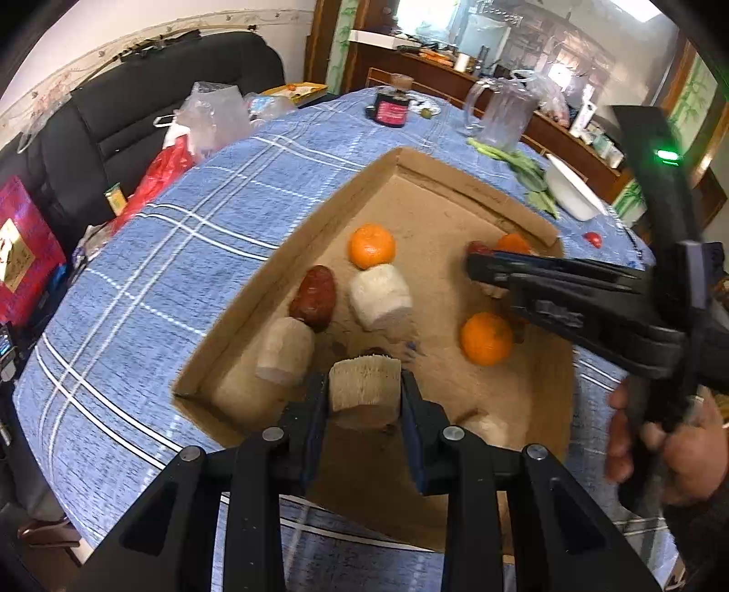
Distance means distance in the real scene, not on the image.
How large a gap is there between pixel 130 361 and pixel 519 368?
0.27 meters

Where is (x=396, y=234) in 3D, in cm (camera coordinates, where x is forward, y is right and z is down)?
(23.3, 2.8, -6.1)

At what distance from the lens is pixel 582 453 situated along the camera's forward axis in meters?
0.16

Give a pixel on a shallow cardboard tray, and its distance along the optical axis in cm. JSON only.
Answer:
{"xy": [315, 219], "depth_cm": 18.0}

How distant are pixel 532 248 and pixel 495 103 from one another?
29.4 centimetres

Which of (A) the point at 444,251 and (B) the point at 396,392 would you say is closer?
(B) the point at 396,392

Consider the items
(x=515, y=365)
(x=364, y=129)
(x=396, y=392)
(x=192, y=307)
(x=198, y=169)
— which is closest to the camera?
(x=396, y=392)

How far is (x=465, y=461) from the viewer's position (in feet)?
0.20

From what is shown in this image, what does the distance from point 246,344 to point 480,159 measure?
438mm

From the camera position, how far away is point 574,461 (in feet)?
0.49

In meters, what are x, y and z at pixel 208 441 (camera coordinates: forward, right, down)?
(0.121, -0.084, 0.073)

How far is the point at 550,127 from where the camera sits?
26.08 inches

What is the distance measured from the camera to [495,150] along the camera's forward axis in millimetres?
396

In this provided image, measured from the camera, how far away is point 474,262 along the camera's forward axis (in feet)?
0.58

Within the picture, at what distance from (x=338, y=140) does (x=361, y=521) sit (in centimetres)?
35.5

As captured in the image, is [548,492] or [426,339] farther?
[426,339]

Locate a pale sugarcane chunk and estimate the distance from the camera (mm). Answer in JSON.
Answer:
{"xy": [365, 380], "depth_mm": 104}

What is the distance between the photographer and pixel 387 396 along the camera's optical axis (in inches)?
4.01

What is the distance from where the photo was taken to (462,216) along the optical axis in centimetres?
27.4
